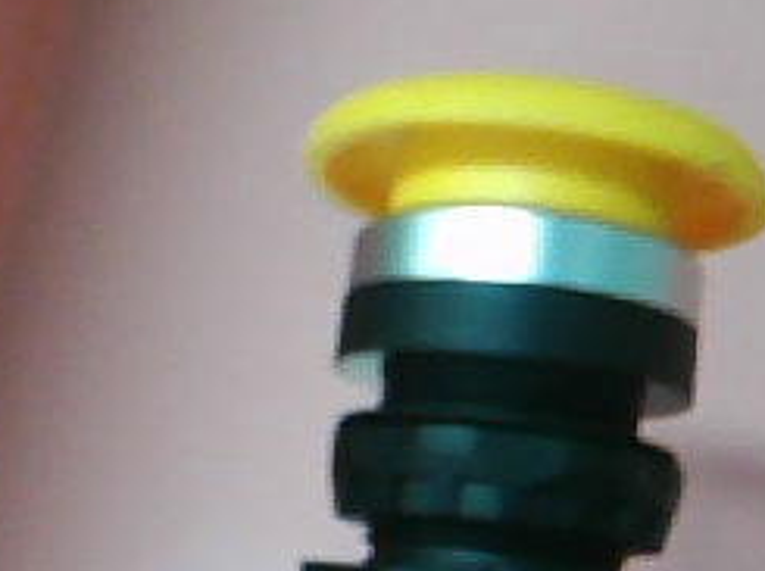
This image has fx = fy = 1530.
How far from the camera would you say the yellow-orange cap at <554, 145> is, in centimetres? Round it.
Roughly 11 cm.
